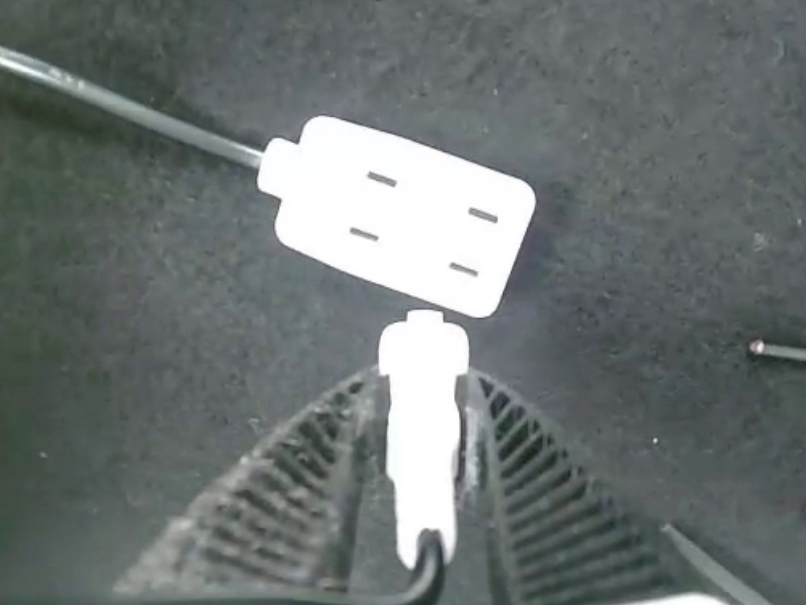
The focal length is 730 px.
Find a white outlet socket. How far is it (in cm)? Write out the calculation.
Pixel: (403, 215)
Edges: (262, 165), (516, 255)
Span in the image = sqrt((516 - 262)**2 + (255 - 165)**2) = 269 px
Physical span ~ 5.7 cm
Depth = focal length * physical span / span in the image = 730 * 5.7 / 269 = 15.5 cm
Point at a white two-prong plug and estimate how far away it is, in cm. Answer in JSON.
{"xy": [424, 413], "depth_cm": 12.5}
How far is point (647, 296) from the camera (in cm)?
16.6
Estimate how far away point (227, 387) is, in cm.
17.2
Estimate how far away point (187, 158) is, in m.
0.161
